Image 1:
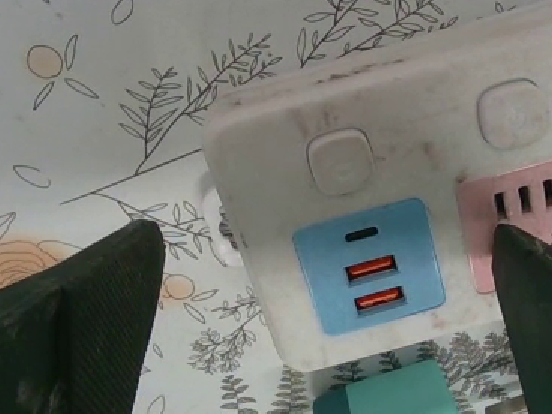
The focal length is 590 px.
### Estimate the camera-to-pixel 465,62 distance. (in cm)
12.9

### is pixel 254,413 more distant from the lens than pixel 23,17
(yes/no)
yes

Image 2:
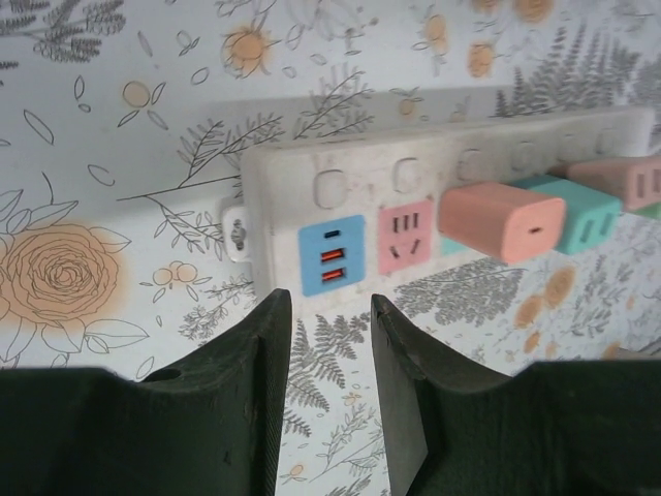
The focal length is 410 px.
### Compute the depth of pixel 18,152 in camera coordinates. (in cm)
14.2

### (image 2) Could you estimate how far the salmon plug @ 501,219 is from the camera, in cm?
17.7

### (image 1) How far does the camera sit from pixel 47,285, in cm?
10.4

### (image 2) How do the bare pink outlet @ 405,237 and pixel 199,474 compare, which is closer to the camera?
pixel 199,474

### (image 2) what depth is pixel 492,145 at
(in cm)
21.5

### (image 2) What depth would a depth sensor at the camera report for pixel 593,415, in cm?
3.1

